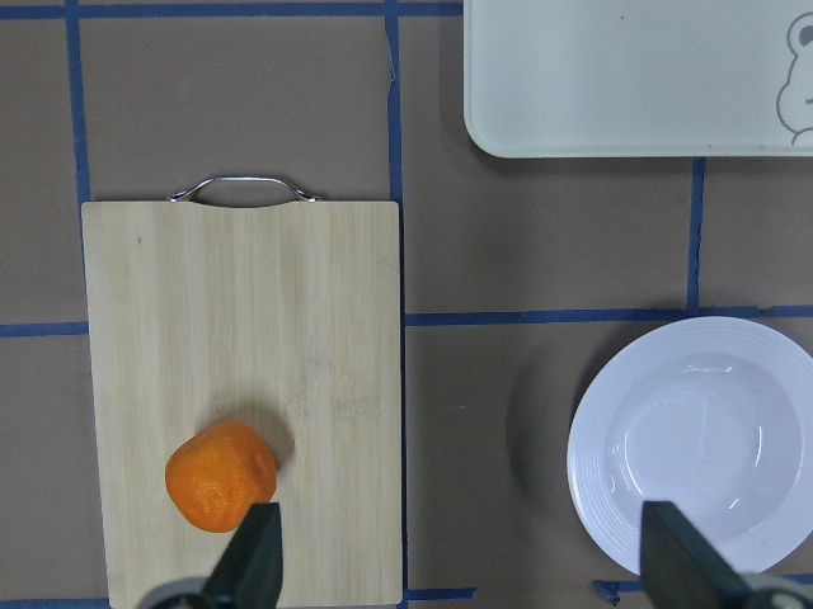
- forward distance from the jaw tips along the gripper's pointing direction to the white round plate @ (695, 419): 32 centimetres
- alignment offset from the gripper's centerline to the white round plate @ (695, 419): 22 centimetres to the right; 7 centimetres down
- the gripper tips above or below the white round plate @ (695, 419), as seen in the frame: below
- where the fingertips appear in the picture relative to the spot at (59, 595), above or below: above
